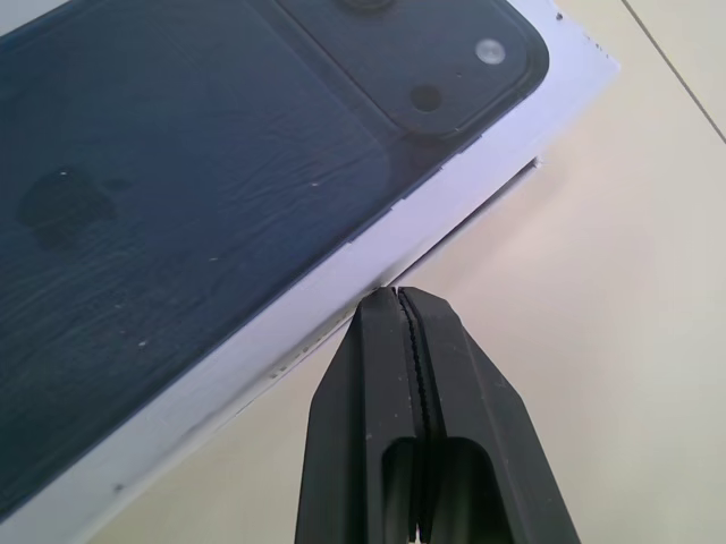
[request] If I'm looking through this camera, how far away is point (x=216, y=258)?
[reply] About 8.4 cm.
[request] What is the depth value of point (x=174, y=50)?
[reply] About 9.3 cm.
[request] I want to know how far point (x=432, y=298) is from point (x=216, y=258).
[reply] About 4.2 cm.
